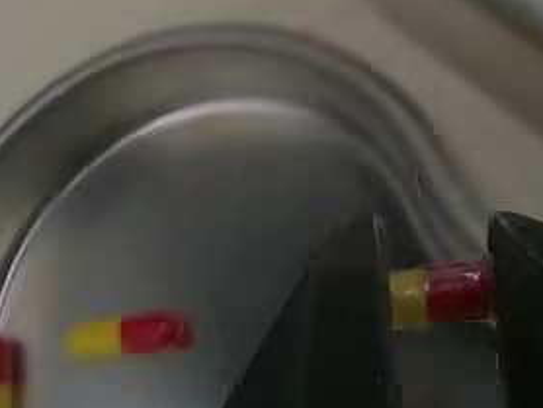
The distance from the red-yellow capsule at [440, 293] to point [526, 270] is 2.2 cm.
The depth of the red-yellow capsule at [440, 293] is 10.1 cm.
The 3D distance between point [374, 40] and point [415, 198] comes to 4.9 cm.
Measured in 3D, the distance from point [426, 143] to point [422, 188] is 0.9 cm.
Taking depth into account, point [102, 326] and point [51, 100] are 4.7 cm apart.
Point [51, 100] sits 16.3 cm from the camera.
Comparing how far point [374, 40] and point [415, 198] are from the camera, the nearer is point [415, 198].
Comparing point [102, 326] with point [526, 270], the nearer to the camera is point [526, 270].
